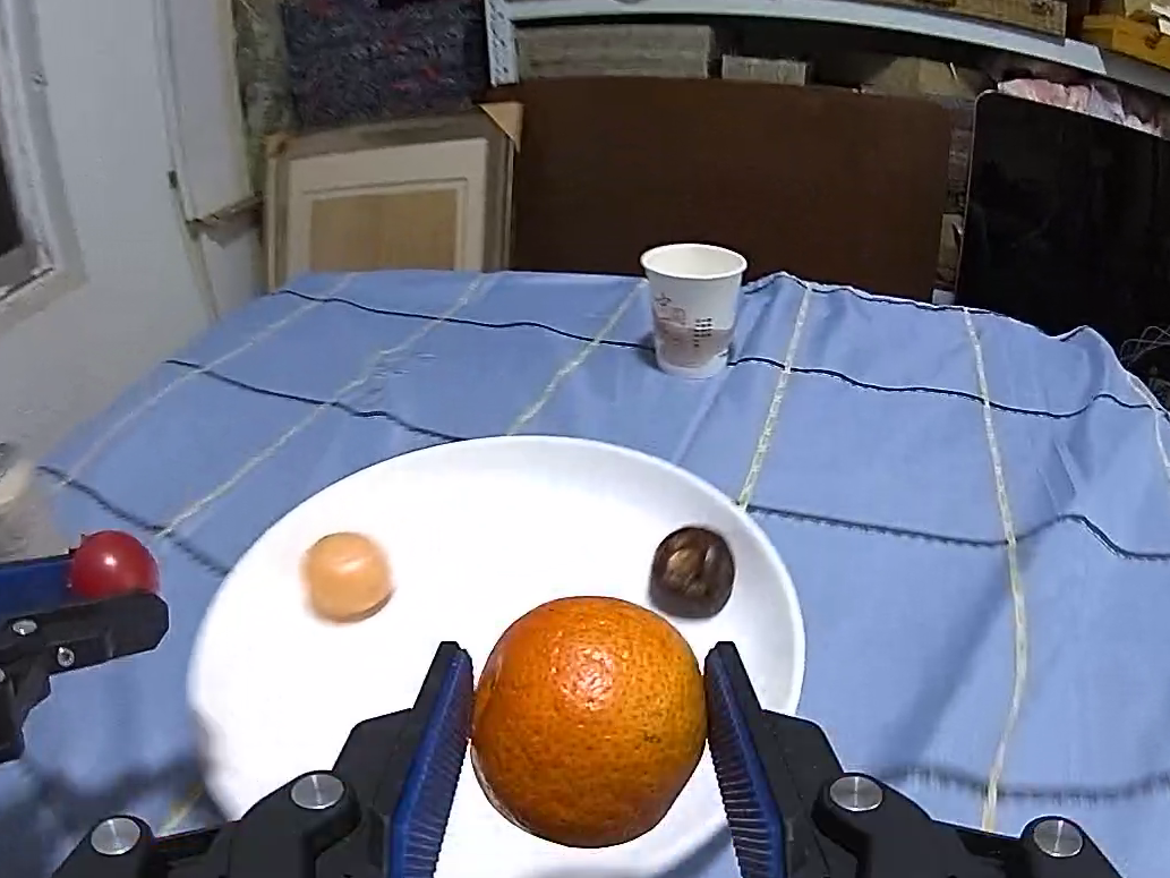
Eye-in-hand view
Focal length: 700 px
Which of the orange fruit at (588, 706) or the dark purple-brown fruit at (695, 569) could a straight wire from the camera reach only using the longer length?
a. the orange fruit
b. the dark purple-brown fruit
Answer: b
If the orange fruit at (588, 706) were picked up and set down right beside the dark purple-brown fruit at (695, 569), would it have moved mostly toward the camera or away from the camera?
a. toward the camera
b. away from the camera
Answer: b
